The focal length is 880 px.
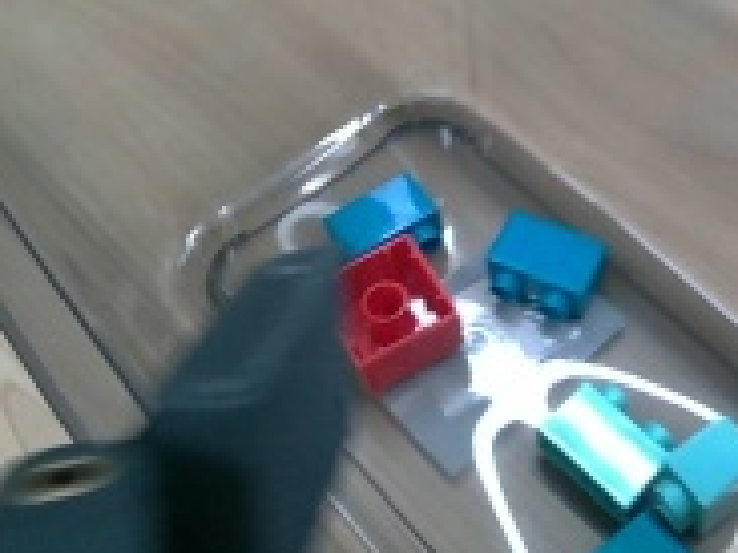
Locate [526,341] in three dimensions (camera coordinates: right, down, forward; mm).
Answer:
(48, 19, 259)

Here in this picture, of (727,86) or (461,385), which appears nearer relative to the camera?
(727,86)

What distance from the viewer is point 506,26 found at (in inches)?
10.83

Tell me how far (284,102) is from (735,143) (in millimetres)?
152

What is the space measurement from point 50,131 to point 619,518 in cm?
18.6

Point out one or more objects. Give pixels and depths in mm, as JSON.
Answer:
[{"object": "red brick", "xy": [397, 316], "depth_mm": 247}]

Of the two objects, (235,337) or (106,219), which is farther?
(106,219)

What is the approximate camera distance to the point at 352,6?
291mm

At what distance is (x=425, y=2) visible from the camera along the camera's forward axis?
29.3cm

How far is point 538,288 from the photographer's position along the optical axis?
0.254m

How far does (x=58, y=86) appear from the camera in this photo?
25.0cm

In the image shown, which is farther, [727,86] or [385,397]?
[385,397]

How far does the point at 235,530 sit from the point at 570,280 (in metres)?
0.187

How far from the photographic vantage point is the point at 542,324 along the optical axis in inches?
10.26

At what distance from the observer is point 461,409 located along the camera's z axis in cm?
25.3

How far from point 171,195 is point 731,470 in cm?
19.2

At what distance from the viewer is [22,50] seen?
0.776ft

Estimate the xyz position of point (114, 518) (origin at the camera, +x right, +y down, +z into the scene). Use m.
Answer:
(-0.018, 0.018, 0.068)
